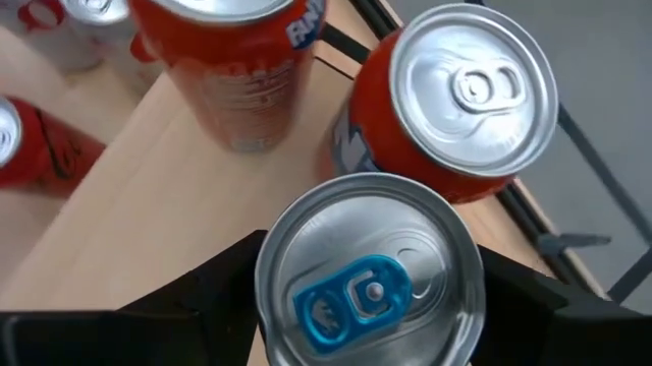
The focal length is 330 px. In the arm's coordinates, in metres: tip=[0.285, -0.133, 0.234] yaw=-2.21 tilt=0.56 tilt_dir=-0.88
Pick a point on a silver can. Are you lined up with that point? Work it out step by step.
Silver can: pixel (370, 280)
Going straight down, the gripper lands at: (354, 240)
Gap right in the picture ≈ -0.004 m
Gap up in the picture ≈ -0.009 m
Picture right, in the arm's axes = (cos(yaw), sin(yaw)) = (cos(-2.21), sin(-2.21)) = (-0.597, -0.803)
Picture up, in the arm's axes = (-sin(yaw), cos(yaw)) = (0.803, -0.597)
Move = gap right × picture right + gap up × picture up = -0.004 × (-0.597, -0.803) + (-0.009) × (0.803, -0.597) = (-0.005, 0.009) m
New position = tip + move = (0.285, -0.133) + (-0.005, 0.009) = (0.280, -0.124) m
Length of the move = √((-0.005)² + 0.009²) = 0.010 m
Lined up (within 0.02 m)? 0.010 < 0.02, so yes
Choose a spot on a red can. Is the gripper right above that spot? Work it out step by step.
Red can: pixel (51, 154)
Going straight down, the gripper lands at: (354, 240)
Gap right in the picture ≈ -0.183 m
Gap up in the picture ≈ 0.061 m
Picture right, in the arm's axes = (cos(yaw), sin(yaw)) = (cos(-2.21), sin(-2.21)) = (-0.597, -0.803)
Picture up, in the arm's axes = (-sin(yaw), cos(yaw)) = (0.803, -0.597)
Move = gap right × picture right + gap up × picture up = -0.183 × (-0.597, -0.803) + 0.061 × (0.803, -0.597) = (0.158, 0.111) m
New position = tip + move = (0.285, -0.133) + (0.158, 0.111) = (0.443, -0.022) m
Length of the move = √(0.158² + 0.111²) = 0.193 m
Lined up (within 0.02 m)? 0.193 ≥ 0.02, so no
